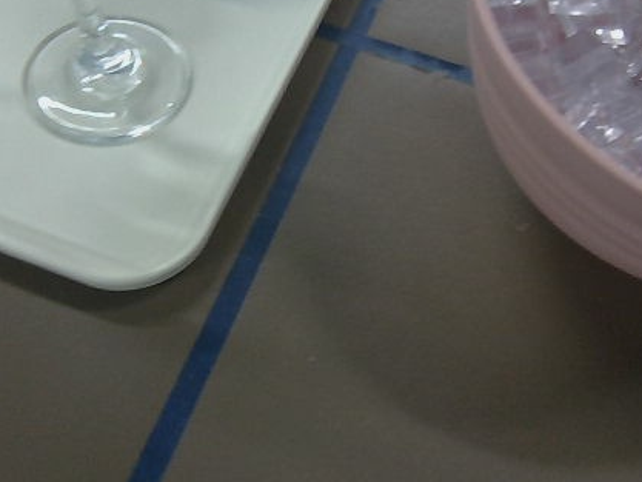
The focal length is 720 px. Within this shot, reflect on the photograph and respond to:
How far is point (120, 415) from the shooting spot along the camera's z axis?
24.7 cm

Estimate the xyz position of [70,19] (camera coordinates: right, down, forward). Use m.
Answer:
(-0.115, -0.102, 0.326)

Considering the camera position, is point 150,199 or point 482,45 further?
point 150,199

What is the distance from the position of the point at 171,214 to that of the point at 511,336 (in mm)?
137

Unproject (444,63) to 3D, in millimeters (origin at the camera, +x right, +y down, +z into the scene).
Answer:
(57, -82, 326)

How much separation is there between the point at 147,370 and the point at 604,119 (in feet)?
0.58

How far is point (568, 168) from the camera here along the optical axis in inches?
7.95

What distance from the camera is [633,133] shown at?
229 millimetres

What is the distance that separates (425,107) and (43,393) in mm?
190

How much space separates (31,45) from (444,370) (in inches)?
8.89

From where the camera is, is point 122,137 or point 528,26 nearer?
point 528,26

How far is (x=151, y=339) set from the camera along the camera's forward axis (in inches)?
10.24

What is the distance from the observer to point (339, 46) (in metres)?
0.33

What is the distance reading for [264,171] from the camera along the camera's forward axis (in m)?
0.29

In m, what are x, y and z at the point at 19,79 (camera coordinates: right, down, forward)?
(-0.130, -0.070, 0.309)

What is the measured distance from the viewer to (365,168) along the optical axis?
298 mm

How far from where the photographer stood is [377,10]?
0.34 metres

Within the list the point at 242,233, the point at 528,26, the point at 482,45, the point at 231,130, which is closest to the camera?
the point at 482,45

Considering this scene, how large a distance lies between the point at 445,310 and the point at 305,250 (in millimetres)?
58

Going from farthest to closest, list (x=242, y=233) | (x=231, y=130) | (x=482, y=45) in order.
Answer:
(x=231, y=130)
(x=242, y=233)
(x=482, y=45)

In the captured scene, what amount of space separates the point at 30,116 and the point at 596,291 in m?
0.24

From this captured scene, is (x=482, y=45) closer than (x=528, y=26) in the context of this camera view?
Yes

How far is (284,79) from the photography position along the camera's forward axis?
0.30 metres
